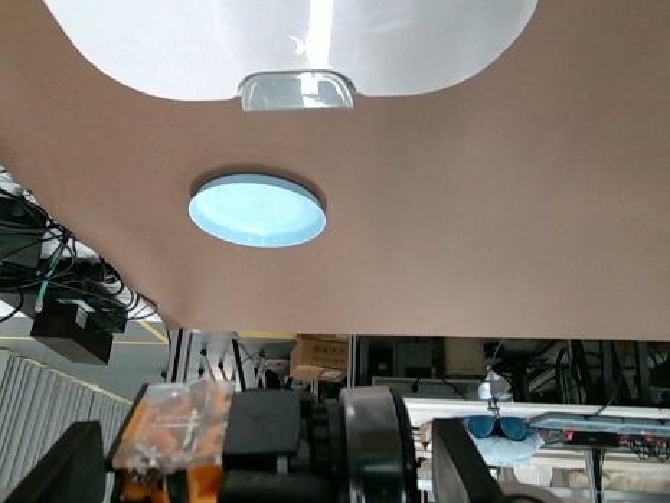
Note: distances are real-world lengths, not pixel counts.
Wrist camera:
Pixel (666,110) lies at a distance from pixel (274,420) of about 54.1 centimeters.
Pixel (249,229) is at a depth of 81.9 centimeters.
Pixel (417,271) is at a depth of 95.2 centimeters.
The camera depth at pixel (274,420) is 17.0 centimeters.
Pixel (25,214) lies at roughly 81.6 centimeters from the camera.
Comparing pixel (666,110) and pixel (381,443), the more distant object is pixel (666,110).
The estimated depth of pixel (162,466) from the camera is 15.7 centimeters.
